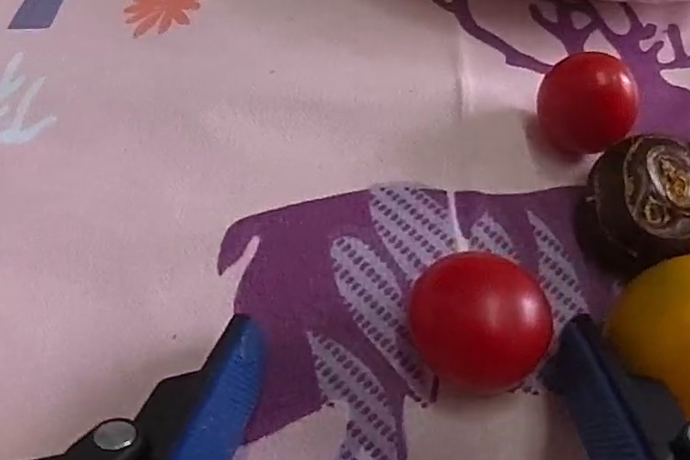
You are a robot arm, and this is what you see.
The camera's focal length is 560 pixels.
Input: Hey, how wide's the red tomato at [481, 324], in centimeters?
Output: 2.7cm
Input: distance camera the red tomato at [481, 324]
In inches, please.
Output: 4.2in
